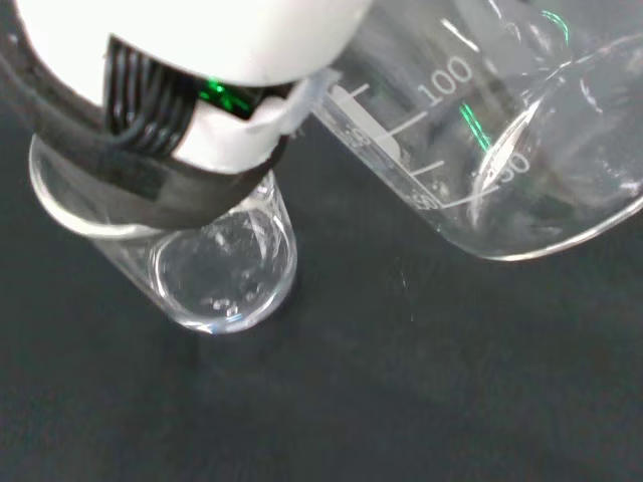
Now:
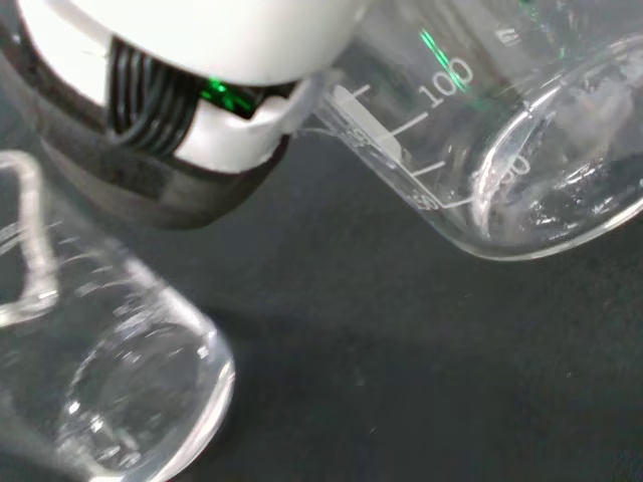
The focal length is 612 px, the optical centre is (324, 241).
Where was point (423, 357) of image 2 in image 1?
[458, 270]
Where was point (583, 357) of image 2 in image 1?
[574, 291]
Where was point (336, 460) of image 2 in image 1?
[384, 332]
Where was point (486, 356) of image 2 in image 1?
[506, 278]
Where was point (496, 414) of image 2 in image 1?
[509, 319]
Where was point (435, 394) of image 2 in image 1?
[465, 297]
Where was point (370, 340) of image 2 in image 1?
[415, 249]
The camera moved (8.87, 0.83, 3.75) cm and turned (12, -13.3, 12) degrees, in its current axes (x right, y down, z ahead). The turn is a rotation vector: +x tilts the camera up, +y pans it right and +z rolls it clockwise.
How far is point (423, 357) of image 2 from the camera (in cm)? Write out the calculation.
Match in image 1: (458, 270)
Lens distortion: small
Without the rotation = (458, 270) rotated by (-12, 13.3, -12) degrees = (642, 361)
Disparity in x = 642 - 423 = 219 px
Pixels from centre = 642 - 324 = 318 px
Depth = (focal length * move right - pixels from centre * move ahead) / disparity = (612 * 8.87 - 318 * 3.75) / 219 = (5428.44 - 1192.5) / 219 = 4235.94 / 219 = 19.3 cm
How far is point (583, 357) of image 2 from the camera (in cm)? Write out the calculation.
Match in image 1: (574, 291)
Lens distortion: small
Without the rotation = (574, 291) rotated by (-12, 13.3, -12) degrees = (794, 360)
Disparity in x = 794 - 583 = 211 px
Pixels from centre = 794 - 324 = 470 px
Depth = (focal length * move right - pixels from centre * move ahead) / disparity = (612 * 8.87 - 470 * 3.75) / 211 = (5428.44 - 1762.5) / 211 = 3665.94 / 211 = 17.4 cm
